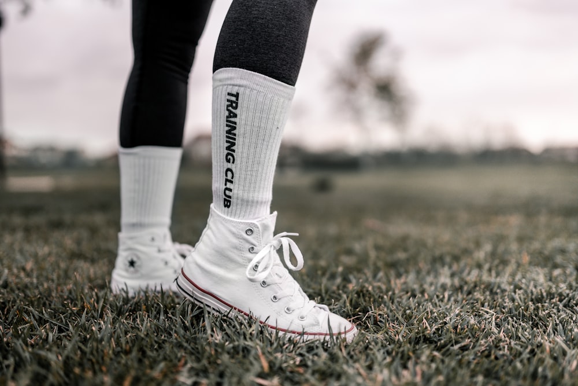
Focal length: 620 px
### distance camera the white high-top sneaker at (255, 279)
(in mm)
approx. 853 mm

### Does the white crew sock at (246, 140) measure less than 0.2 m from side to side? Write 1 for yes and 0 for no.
1

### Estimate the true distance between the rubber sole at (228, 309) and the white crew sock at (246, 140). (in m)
approx. 0.242 m

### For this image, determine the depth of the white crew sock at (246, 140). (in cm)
approx. 84.1 cm

